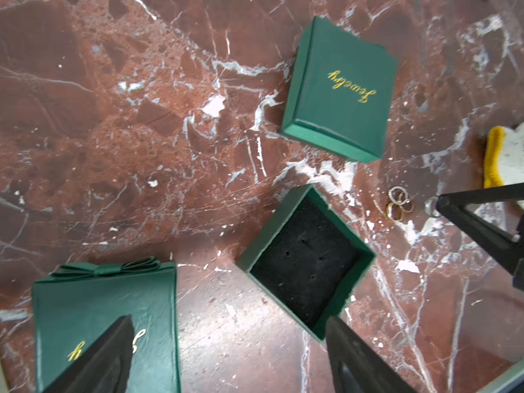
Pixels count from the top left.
Input: How far do I need to slide sideways to line up with the green lift-off lid box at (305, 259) in cm?
Output: Roughly 6.0 centimeters right for the green lift-off lid box.
Input: Estimate depth: the green lift-off lid box. Report lengths in cm.
Output: I'd say 18.5 centimeters.
